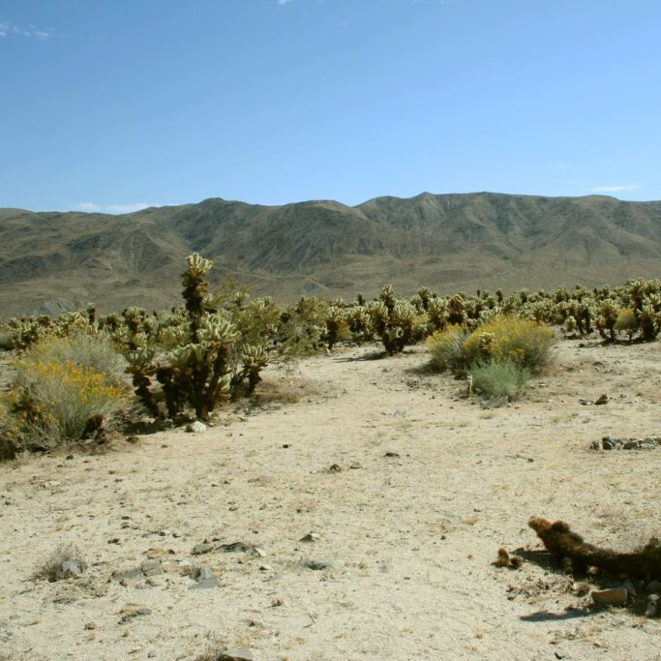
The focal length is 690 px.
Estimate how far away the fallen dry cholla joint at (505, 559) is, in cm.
571.1
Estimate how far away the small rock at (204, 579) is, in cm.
561.9
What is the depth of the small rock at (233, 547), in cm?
622.7
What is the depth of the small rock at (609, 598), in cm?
494.9
